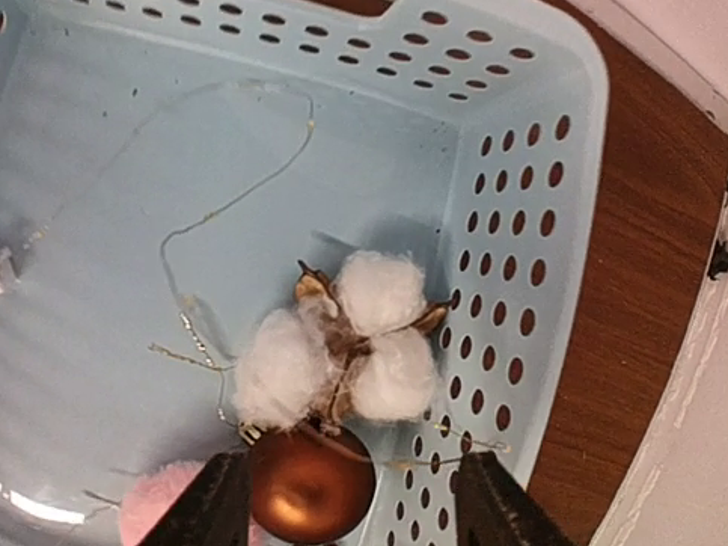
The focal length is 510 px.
In a left-right flipped copy of this picture, which side would the copper ball located at x=315, y=486 be on relative to the fluffy pink pom-pom located at x=154, y=490, left or right?
left
Which side of the copper ball located at x=315, y=486 is the inner side, facing the fluffy pink pom-pom located at x=154, y=490, in the image, right or left?
left
